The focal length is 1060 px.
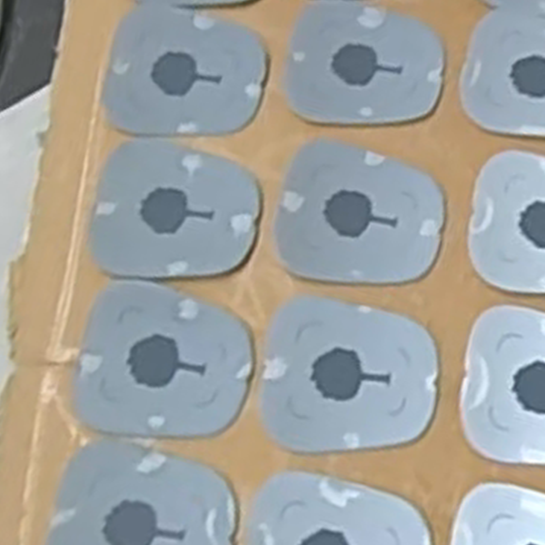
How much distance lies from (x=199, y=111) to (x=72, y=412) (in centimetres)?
7.7

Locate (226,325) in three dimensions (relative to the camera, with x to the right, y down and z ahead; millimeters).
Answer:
(-10, 12, 246)

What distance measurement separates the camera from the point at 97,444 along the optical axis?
24.2 centimetres

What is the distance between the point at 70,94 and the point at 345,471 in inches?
4.46

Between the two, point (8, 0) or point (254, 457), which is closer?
point (254, 457)

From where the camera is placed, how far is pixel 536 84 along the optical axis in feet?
0.849

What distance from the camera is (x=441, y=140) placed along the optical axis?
25.6 cm

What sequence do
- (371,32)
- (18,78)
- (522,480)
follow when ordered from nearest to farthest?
(522,480)
(371,32)
(18,78)

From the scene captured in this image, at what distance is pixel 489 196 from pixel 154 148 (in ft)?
0.268

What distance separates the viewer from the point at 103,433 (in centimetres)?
24.2

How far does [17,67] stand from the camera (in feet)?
1.030

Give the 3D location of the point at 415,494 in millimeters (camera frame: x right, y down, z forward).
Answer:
(31, 48, 236)

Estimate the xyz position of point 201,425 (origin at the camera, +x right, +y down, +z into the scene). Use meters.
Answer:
(-0.016, 0.034, 0.242)

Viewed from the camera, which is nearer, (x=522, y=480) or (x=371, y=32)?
(x=522, y=480)

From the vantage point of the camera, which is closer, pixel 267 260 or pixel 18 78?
pixel 267 260

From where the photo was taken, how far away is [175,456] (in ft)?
0.788

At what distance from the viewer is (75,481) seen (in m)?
0.239

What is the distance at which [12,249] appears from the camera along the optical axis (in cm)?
25.8

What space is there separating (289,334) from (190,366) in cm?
2.3

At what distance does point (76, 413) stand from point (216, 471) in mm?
34

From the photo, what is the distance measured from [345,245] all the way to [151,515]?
0.074 meters

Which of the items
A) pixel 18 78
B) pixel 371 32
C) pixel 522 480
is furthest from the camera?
pixel 18 78

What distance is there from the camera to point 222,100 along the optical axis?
260 millimetres
